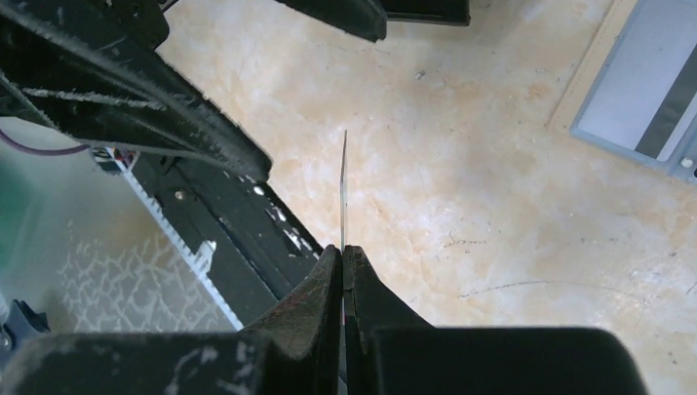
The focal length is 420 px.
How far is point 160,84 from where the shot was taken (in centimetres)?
11.6

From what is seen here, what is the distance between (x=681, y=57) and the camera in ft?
0.780

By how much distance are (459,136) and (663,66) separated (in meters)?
0.129

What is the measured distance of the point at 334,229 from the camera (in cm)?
37.1

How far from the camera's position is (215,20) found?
41.6 centimetres

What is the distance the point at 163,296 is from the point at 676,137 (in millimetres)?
487

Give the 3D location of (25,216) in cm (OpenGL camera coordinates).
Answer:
(-46.5, -2.7, -61.0)

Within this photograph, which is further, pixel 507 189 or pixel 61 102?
pixel 507 189

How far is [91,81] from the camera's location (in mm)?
132

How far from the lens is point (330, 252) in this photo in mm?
135

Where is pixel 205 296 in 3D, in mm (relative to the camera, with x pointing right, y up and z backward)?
(-150, -103, -444)

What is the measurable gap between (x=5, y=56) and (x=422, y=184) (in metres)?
0.261

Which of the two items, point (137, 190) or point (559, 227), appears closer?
point (559, 227)

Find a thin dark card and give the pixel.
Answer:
(344, 186)

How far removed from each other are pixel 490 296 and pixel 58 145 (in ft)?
1.791

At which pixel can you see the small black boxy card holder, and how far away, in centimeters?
[431,1], 27.3 centimeters

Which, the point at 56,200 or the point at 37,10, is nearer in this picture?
the point at 37,10

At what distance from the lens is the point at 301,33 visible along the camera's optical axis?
37.0cm

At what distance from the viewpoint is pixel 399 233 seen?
0.342m
